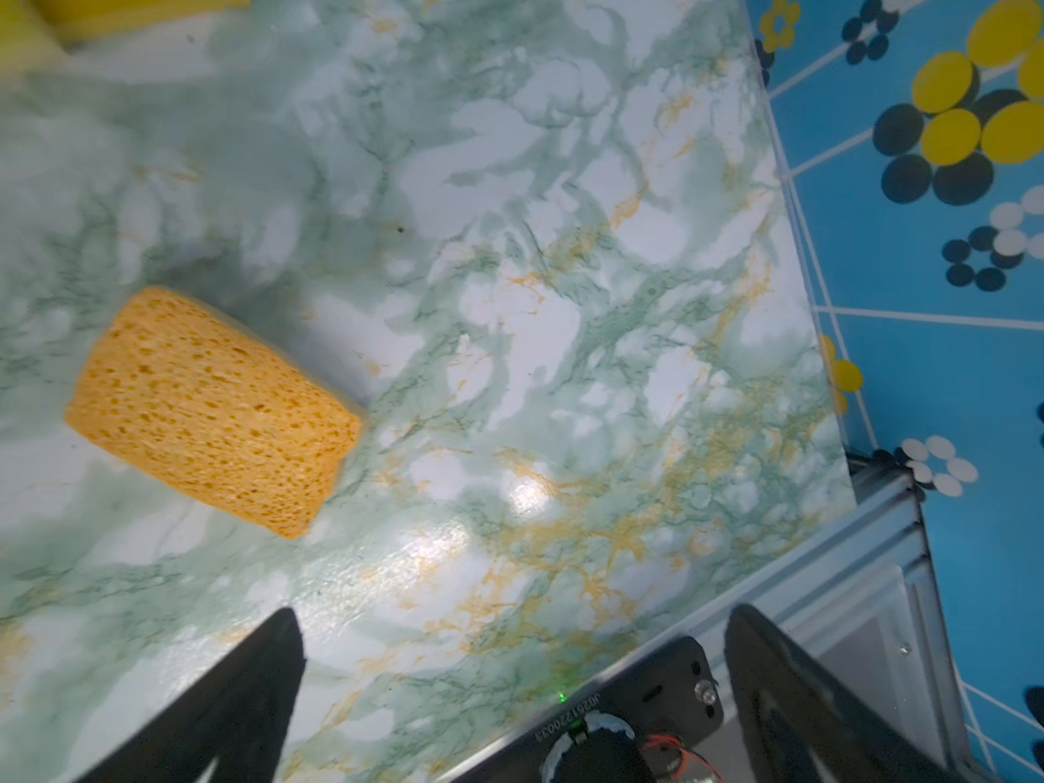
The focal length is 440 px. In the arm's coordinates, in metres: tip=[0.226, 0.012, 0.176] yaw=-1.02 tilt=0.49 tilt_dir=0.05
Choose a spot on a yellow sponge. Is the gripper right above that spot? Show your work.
Yellow sponge: pixel (76, 28)
Spot straight below the gripper: (429, 465)
Gap right in the picture ≈ -0.156 m
Gap up in the picture ≈ 0.190 m
Picture right, in the arm's axes = (cos(yaw), sin(yaw)) = (cos(-1.02), sin(-1.02)) = (0.523, -0.852)
Picture up, in the arm's axes = (-sin(yaw), cos(yaw)) = (0.852, 0.523)
Move = gap right × picture right + gap up × picture up = -0.156 × (0.523, -0.852) + 0.190 × (0.852, 0.523) = (0.080, 0.232) m
Goal = tip + move = (0.226, 0.012) + (0.080, 0.232) = (0.306, 0.244) m
Length of the move = √(0.080² + 0.232²) = 0.245 m
Lined up (within 0.02 m)? 0.245 ≥ 0.02, so no
